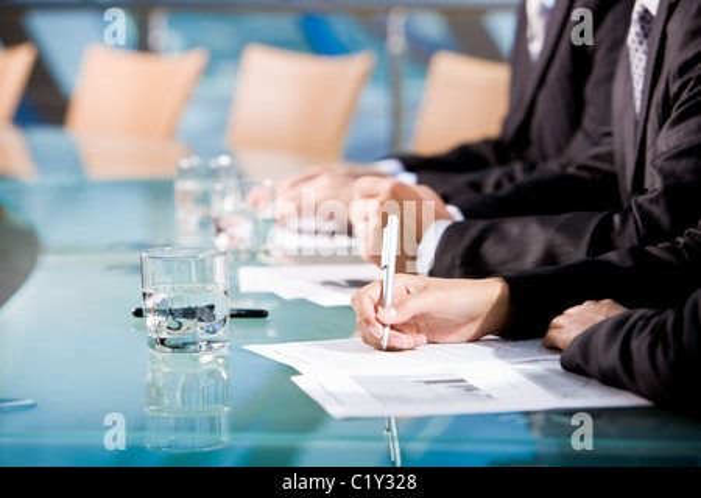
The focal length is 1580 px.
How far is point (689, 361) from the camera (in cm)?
133.6
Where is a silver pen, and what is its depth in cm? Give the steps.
Pixel: (388, 266)
Endpoints: (383, 349), (391, 215)
Apparent span = √((391 − 383)² + (349 − 215)²) = 134 px
Physical span ≈ 13.0 cm
Distance = focal length × physical span / apparent span = 1580 × 13.0 / 134 = 153.3 cm
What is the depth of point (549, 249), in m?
1.797
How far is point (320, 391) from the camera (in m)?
1.376
